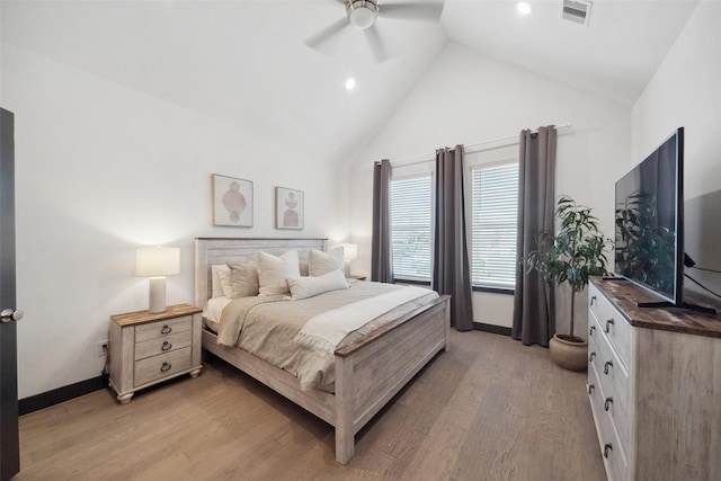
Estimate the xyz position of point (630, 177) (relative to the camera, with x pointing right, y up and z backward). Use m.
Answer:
(1.79, 0.42, -1.80)

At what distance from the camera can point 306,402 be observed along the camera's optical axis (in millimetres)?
1818

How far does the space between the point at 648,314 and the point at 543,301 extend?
2.31m

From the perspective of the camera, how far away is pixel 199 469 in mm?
1534

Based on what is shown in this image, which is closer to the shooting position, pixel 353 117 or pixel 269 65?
pixel 269 65

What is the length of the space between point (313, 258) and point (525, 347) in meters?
2.74

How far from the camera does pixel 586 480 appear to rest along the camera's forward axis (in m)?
1.45

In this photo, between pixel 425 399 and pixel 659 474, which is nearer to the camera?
pixel 659 474

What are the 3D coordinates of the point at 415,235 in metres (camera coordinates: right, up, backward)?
(0.89, 0.07, -4.43)

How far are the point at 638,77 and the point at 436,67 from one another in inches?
94.6

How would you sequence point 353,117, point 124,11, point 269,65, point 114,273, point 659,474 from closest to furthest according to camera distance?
point 659,474, point 124,11, point 114,273, point 269,65, point 353,117

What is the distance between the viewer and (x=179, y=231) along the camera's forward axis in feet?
9.39

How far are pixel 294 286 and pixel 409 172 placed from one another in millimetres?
2776

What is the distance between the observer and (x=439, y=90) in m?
4.05

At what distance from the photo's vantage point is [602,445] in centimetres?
155

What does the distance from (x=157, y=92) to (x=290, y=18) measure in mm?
1462

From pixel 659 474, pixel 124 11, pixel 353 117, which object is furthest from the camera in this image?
pixel 353 117

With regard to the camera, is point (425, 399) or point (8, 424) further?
point (425, 399)

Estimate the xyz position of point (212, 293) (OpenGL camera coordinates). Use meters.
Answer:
(-1.65, -0.59, -3.01)

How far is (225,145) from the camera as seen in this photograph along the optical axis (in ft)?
10.6

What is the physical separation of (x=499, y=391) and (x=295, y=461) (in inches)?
67.5

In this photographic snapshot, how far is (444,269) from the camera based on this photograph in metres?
3.88

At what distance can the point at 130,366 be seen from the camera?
7.07 feet
